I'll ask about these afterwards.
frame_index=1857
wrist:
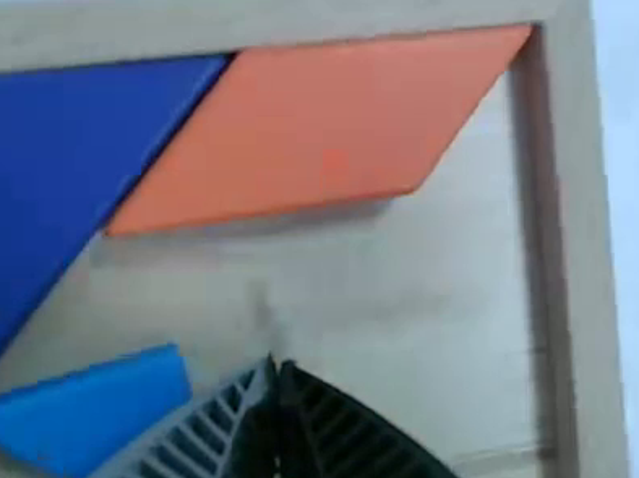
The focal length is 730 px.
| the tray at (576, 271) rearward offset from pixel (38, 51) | 0.8 inches |
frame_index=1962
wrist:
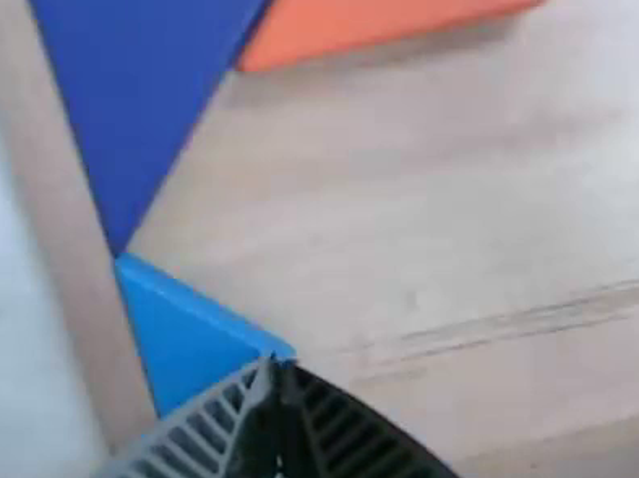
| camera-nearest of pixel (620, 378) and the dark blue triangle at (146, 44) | the dark blue triangle at (146, 44) |
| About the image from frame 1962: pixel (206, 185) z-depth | 4.8 inches |
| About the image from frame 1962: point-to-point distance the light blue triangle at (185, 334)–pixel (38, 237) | 1.1 inches |
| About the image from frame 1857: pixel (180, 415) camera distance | 4.2 inches |
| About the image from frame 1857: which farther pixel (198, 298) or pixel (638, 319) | pixel (638, 319) |
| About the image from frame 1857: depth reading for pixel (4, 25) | 4.3 inches |
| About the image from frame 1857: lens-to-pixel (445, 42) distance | 4.8 inches |
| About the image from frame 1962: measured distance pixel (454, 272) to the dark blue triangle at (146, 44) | 2.5 inches |
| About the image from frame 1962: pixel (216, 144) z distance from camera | 4.8 inches |
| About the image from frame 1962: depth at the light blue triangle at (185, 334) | 4.9 inches |
